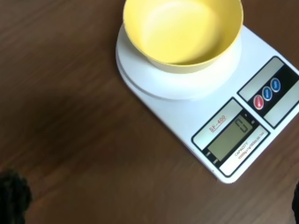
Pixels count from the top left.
Let me know if the bowl at (145, 9) or the scale at (183, 117) is nearer to the fingertips.
Answer:
the scale
